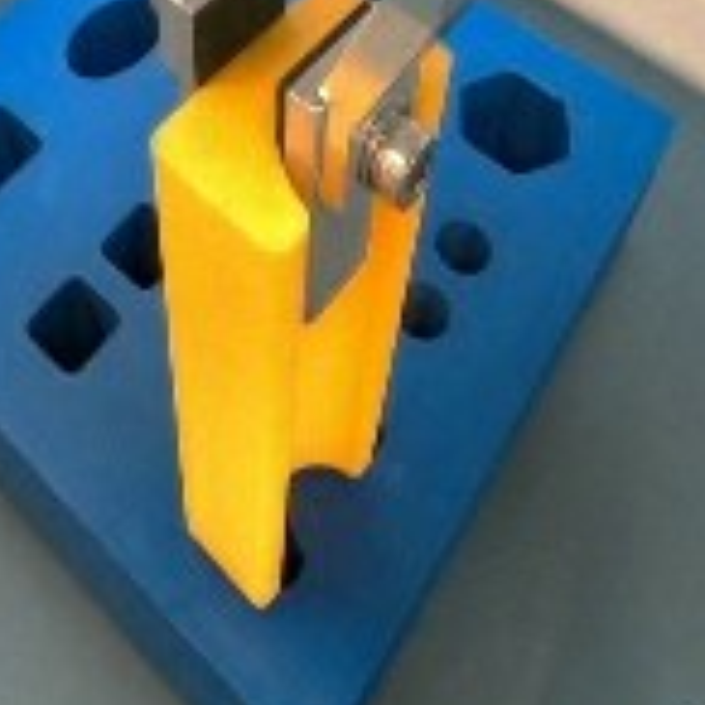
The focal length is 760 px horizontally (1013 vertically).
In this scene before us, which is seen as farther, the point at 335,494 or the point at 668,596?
the point at 668,596

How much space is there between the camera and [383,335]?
17.4 centimetres

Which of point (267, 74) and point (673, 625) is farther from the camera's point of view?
point (673, 625)

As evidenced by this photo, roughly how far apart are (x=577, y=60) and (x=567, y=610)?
0.158 metres

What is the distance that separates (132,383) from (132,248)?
5.5cm

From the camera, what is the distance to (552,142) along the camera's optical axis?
0.995 feet

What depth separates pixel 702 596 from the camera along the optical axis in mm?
267

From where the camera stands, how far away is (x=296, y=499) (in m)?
0.207

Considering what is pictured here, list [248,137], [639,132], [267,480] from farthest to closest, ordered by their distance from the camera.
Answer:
[639,132]
[267,480]
[248,137]

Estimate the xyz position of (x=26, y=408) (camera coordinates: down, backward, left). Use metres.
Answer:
(0.012, -0.207, 0.094)

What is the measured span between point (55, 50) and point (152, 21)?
0.045 meters

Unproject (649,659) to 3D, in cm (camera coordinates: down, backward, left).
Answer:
(7.4, -25.4, -9.3)

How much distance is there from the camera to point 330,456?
8.06 inches

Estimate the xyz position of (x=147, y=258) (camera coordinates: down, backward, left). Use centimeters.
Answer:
(-2.6, -26.6, 7.4)

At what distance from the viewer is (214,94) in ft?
0.414

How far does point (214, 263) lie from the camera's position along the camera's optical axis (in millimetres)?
123

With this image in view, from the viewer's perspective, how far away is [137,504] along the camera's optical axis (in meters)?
0.199

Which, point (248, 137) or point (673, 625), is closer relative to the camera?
point (248, 137)

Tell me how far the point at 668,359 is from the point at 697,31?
0.261m

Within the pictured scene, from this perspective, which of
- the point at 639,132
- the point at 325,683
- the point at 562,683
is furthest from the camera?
the point at 639,132

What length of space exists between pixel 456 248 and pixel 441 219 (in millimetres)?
11

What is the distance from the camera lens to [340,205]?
12.1 cm

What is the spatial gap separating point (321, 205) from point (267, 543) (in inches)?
2.77
